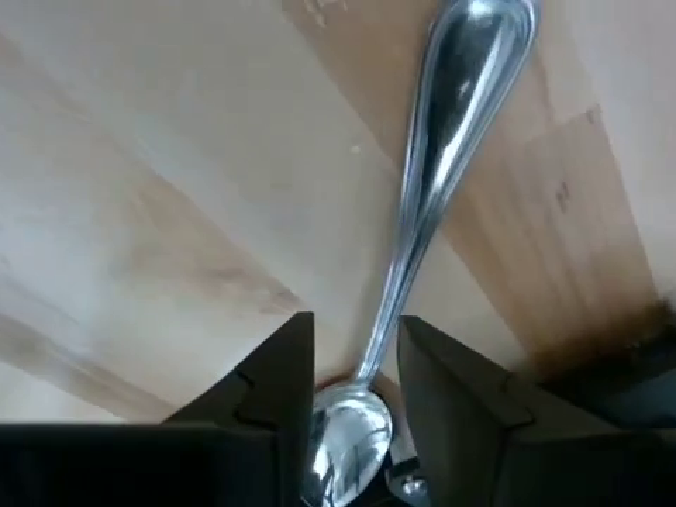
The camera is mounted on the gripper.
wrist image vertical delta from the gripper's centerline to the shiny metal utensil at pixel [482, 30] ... up: 7cm
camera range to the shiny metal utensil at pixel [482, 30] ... 9cm
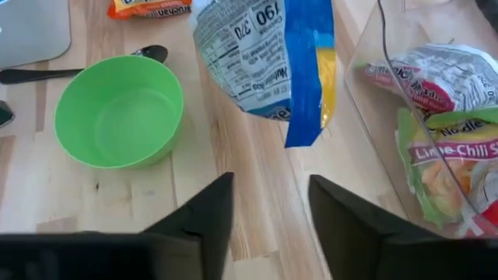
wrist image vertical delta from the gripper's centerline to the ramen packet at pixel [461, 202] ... down: 6cm
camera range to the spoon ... 28cm
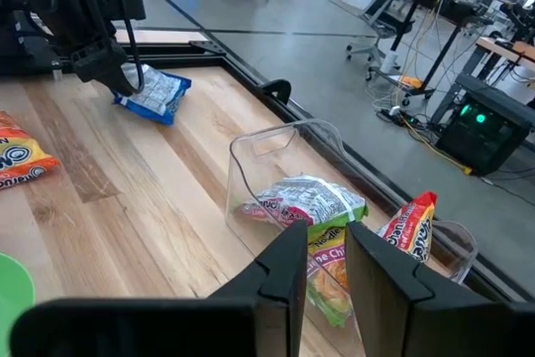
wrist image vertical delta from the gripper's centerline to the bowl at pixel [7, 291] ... down: 12cm
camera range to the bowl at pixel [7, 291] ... 26cm
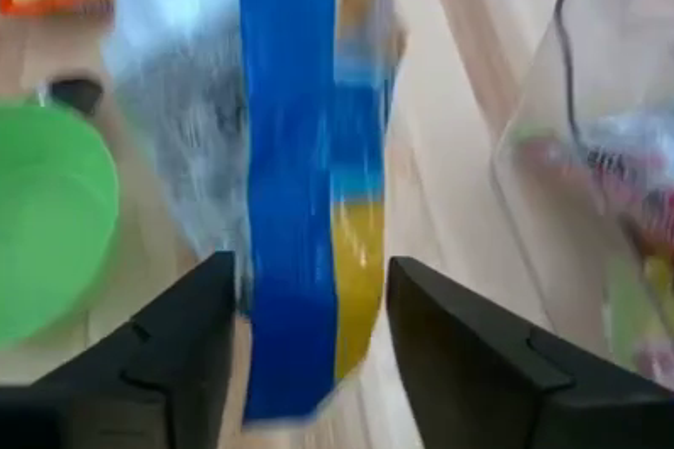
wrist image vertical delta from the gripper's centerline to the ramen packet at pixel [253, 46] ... up: 4cm
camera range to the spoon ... 29cm
